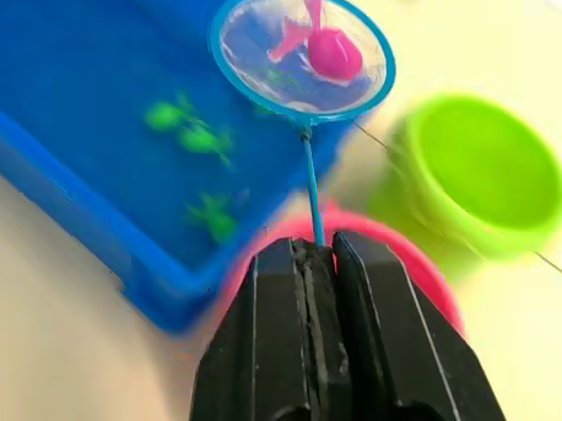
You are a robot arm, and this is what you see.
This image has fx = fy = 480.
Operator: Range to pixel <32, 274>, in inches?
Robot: 10.5 inches
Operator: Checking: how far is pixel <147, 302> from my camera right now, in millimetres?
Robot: 267 millimetres
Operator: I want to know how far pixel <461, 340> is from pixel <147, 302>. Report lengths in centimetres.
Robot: 22.9 centimetres
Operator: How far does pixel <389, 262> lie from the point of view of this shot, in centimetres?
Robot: 7.4 centimetres
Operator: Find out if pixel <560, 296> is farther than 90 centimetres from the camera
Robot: no
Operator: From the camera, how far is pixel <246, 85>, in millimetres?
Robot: 173 millimetres
